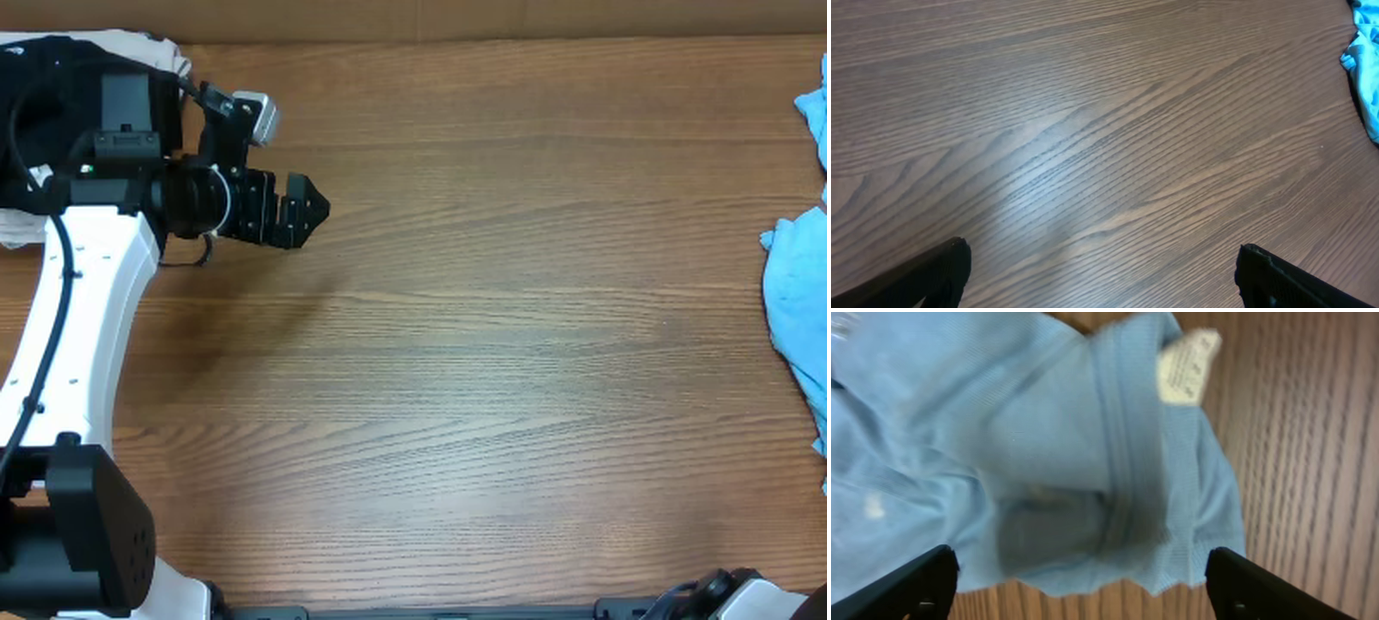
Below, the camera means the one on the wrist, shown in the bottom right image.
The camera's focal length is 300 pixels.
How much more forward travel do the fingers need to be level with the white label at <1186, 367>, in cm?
4.5

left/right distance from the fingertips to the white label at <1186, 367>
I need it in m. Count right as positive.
0.040

